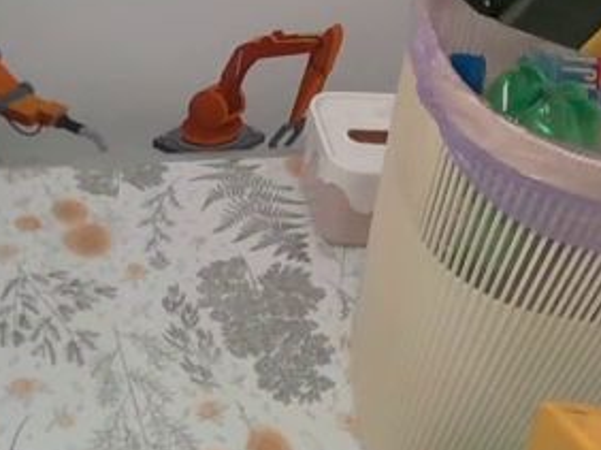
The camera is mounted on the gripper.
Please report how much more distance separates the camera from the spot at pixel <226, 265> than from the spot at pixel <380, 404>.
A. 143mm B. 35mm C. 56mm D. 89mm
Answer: A
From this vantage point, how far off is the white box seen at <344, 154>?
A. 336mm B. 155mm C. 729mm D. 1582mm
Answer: C
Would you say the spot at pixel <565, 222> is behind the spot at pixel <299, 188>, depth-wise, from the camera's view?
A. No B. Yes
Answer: A
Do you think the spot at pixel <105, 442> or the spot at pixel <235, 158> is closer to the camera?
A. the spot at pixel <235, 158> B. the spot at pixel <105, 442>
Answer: B
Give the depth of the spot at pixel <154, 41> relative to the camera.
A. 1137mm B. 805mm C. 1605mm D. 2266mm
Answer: B
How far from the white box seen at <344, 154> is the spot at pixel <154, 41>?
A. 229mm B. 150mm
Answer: A
